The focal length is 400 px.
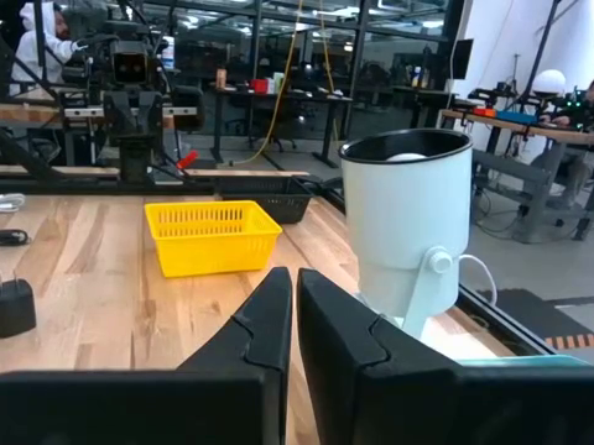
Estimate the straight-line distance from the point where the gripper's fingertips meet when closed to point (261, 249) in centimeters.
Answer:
37.4

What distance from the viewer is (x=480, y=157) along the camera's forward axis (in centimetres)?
346.4

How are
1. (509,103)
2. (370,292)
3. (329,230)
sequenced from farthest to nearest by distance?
(509,103) > (329,230) > (370,292)

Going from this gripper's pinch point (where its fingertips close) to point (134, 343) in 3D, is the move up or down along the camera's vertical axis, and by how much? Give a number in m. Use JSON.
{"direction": "down", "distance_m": 0.090}

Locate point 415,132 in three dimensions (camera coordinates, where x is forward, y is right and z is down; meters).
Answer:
(0.387, 0.109, -0.084)

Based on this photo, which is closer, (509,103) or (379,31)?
(509,103)

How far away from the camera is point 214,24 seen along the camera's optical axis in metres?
4.017

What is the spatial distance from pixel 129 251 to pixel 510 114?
3.669 metres

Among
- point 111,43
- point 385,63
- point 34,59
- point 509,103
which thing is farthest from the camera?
point 385,63

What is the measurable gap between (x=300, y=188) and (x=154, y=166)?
278 mm

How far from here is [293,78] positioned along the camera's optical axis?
4.378 m

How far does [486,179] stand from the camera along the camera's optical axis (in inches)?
141.73

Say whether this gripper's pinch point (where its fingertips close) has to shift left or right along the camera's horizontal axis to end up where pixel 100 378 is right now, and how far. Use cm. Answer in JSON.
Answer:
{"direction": "left", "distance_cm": 1.8}

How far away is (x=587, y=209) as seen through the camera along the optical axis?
10.925 feet

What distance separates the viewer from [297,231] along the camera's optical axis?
638 millimetres

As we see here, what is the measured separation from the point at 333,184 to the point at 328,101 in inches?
136.49

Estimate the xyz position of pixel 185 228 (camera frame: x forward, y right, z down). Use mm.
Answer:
(530, -151, 7)

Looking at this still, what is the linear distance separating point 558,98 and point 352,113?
2.034m

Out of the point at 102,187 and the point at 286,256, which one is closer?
the point at 286,256

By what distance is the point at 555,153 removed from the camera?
2.983m

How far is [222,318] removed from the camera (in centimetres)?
40.2

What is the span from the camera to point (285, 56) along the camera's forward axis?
4.307 metres

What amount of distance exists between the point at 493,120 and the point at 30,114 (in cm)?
331.4

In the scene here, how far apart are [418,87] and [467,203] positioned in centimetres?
425.3

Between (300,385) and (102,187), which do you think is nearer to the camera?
(300,385)

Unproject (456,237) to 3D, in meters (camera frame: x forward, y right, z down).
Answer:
(0.339, 0.128, 0.012)

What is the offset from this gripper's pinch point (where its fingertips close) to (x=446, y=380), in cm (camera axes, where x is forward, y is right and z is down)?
(-7.0, 1.3, -0.3)
